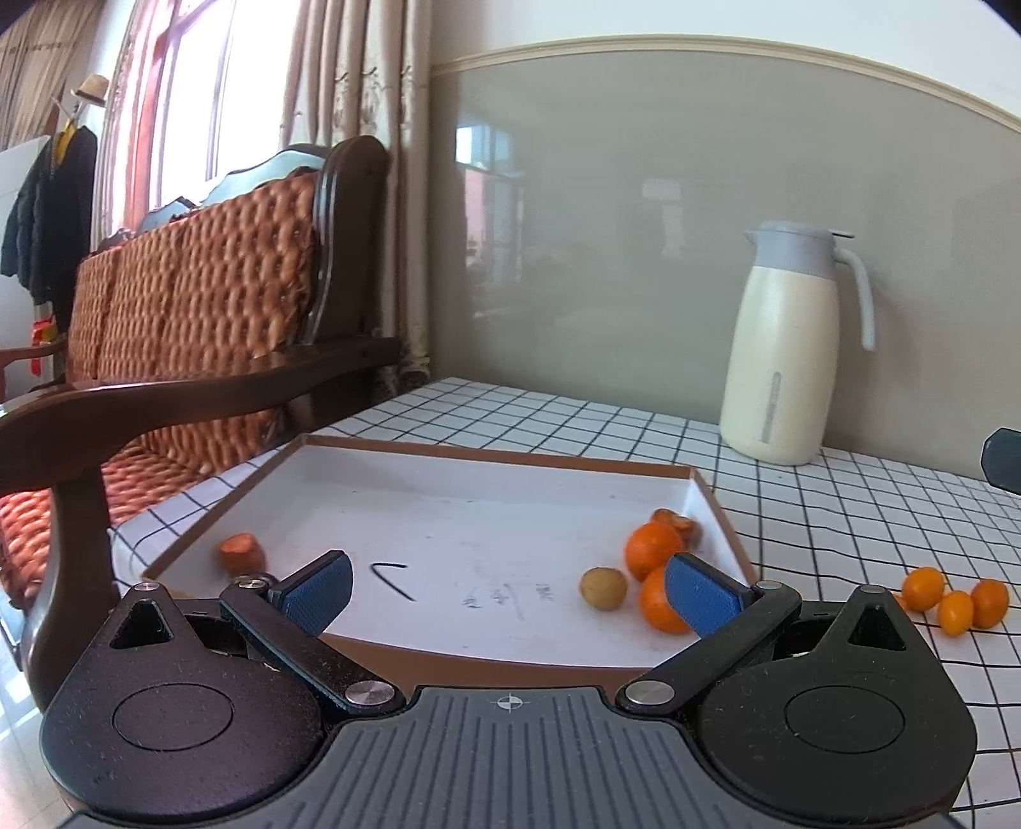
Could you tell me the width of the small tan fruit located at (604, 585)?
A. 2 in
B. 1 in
B
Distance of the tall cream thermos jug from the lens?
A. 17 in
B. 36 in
A
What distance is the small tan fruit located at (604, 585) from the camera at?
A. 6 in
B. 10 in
B
